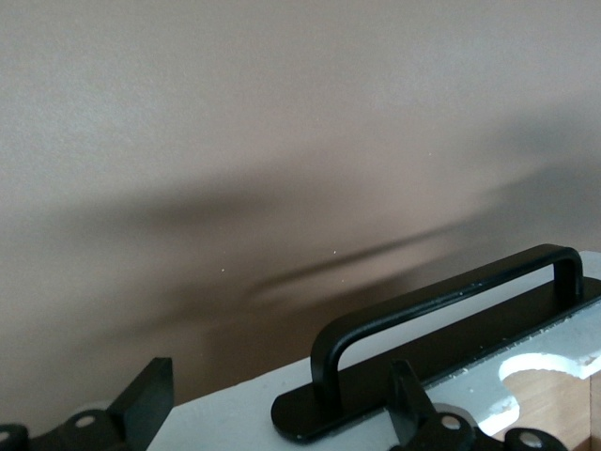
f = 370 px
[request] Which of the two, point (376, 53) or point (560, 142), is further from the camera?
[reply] Point (560, 142) lies farther out.
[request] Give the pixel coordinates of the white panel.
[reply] (226, 422)
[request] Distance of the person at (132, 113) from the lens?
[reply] The camera can't see the person from here.
